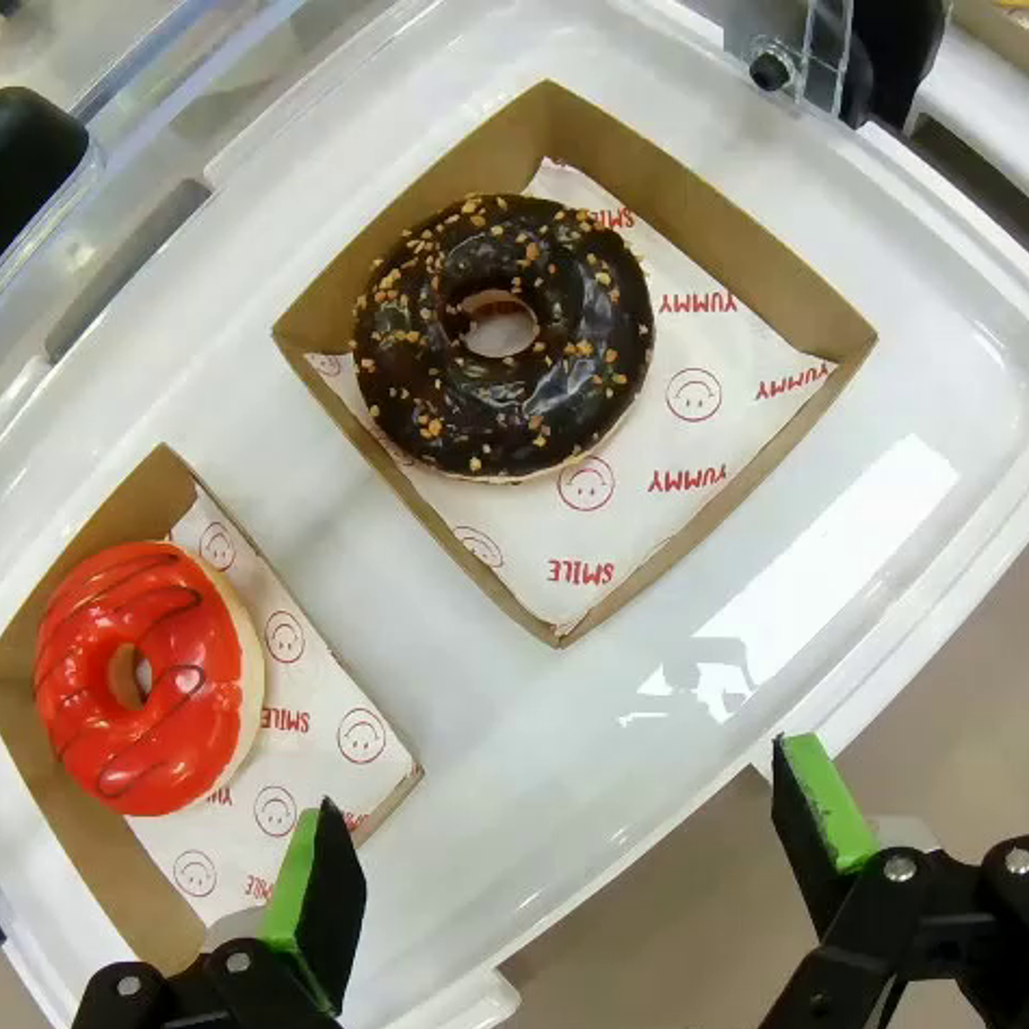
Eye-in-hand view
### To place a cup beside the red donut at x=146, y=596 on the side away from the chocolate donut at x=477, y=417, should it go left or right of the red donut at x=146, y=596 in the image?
left

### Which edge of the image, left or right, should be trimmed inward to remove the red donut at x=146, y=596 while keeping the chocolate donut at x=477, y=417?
left

